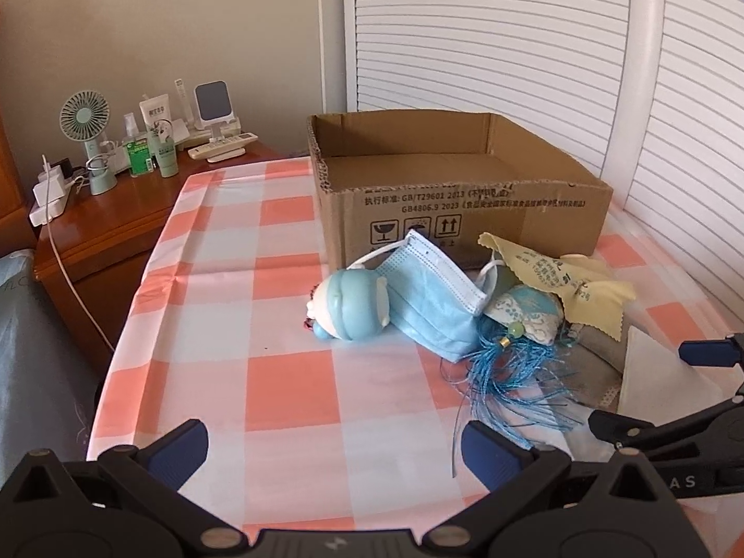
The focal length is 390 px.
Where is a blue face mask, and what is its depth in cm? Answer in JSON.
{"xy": [436, 304], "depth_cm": 23.6}
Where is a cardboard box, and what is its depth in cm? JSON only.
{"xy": [419, 189], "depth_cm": 24.3}
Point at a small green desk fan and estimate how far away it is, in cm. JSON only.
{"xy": [85, 114], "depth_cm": 52.5}
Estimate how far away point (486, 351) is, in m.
0.21
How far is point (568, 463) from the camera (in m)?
0.08
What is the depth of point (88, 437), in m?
0.50
